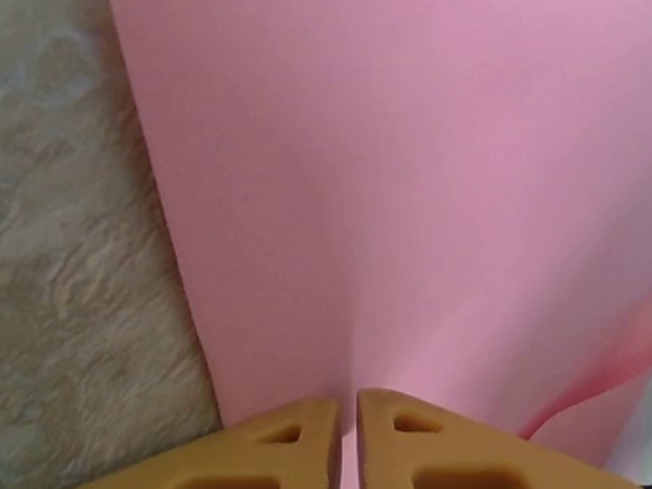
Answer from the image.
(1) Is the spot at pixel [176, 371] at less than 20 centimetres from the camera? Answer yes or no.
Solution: Yes.
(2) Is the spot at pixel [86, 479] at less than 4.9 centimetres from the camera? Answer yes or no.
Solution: No.
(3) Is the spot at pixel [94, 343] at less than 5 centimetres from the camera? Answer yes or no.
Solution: No.
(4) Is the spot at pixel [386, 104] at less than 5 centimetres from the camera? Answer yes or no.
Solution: No.
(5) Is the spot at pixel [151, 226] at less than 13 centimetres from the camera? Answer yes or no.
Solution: Yes.
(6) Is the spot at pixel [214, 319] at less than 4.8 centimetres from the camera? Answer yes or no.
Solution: No.
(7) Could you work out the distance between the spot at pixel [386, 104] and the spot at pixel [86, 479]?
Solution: 5.0 centimetres or so.
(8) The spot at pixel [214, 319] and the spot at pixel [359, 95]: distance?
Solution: It's about 2.8 centimetres.
